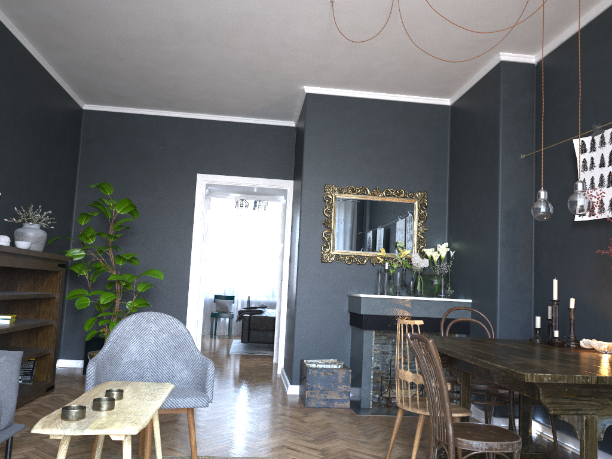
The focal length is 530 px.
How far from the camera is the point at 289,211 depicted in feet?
20.7

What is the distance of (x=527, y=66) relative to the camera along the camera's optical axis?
440 cm

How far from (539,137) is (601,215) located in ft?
3.82

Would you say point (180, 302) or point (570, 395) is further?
point (180, 302)

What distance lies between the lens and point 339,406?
448cm

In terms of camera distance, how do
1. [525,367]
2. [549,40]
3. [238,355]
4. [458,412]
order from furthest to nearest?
[238,355] > [549,40] > [458,412] > [525,367]

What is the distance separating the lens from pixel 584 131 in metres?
3.70

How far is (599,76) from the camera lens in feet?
11.7

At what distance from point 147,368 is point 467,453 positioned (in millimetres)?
1986

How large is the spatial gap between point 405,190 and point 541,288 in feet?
5.60

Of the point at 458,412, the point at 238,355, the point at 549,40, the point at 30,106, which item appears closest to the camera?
the point at 458,412

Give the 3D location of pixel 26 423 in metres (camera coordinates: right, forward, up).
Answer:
(-1.87, 3.55, -1.24)

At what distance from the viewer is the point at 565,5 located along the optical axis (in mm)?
3611

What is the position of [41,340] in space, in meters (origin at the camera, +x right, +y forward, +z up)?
(-2.29, 4.58, -0.89)

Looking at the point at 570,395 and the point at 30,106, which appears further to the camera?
the point at 30,106

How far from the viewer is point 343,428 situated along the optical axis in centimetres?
384

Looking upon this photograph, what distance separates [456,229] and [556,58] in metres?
1.73

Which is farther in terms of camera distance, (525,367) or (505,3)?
(505,3)

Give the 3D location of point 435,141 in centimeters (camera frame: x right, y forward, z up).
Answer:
(133, 541, 98)

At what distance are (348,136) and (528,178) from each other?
1.79 m

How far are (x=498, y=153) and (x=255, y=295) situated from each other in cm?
710

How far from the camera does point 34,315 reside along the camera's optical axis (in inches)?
181

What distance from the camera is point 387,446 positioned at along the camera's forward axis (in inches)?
135
